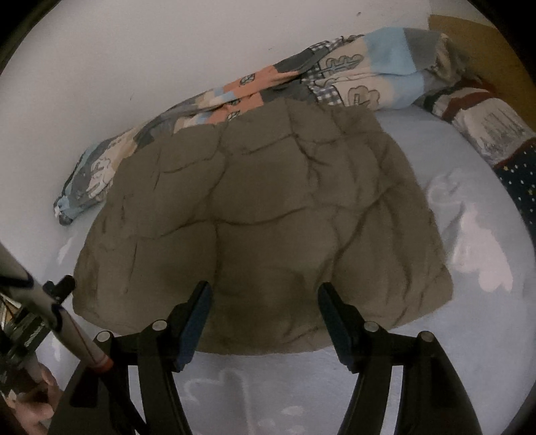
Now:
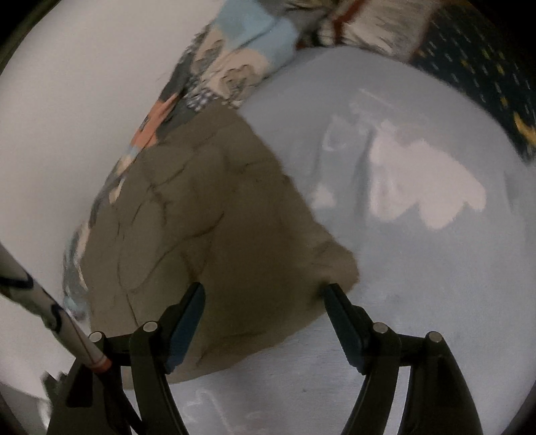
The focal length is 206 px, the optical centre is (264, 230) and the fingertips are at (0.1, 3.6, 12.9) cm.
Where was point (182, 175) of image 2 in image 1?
[333, 147]
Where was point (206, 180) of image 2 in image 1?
[364, 168]
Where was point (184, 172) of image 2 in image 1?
[335, 145]
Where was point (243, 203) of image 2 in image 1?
[399, 207]
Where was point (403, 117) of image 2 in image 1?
[483, 208]
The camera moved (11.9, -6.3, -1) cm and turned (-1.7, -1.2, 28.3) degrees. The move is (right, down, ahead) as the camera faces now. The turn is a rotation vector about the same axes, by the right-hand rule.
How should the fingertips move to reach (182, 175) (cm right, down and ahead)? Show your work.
Same point in image 1: (333, 147)
Lens distortion: too large to triangulate
Depth ~ 21.0 cm
Right of the camera ~ -9.1 cm
Down from the camera ~ -6.1 cm
From the fingertips = (right, down, depth) - fingertips = (-9.1, -6.1, 21.0) - (0.1, 3.6, 12.9) = (-9.2, -9.7, 8.1) cm
If I closed now, would that point be between the fingertips? no
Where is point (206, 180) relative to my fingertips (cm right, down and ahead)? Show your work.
Same point in image 1: (364, 168)
Lens distortion: too large to triangulate
Depth ~ 19.7 cm
Right of the camera ~ -5.9 cm
Down from the camera ~ -5.1 cm
From the fingertips = (right, down, depth) - fingertips = (-5.9, -5.1, 19.7) - (0.1, 3.6, 12.9) = (-6.0, -8.7, 6.8) cm
If I closed now, would that point be between the fingertips? no
